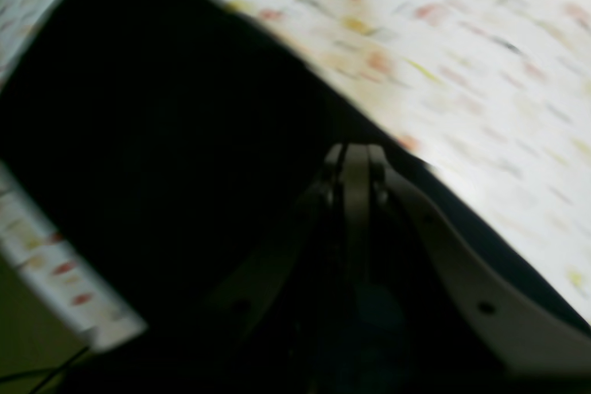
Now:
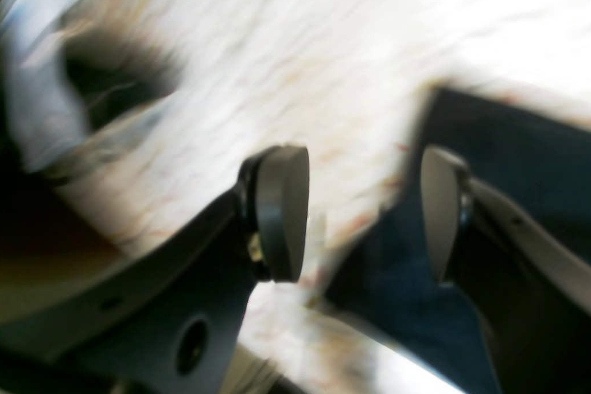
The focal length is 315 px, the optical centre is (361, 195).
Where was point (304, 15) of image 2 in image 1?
out of view
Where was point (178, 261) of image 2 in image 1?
on the gripper
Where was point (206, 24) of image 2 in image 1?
out of view
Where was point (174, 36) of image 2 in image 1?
out of view
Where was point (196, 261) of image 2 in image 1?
on the gripper
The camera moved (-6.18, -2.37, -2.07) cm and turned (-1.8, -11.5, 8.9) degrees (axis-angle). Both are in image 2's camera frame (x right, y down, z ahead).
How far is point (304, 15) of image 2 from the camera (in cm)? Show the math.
Match in image 1: out of view, so can't triangulate
Estimated depth ≈ 27.7 cm
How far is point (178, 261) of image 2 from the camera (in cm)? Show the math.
Match in image 1: it moves with the camera, so can't triangulate
Estimated depth ≈ 6.5 cm
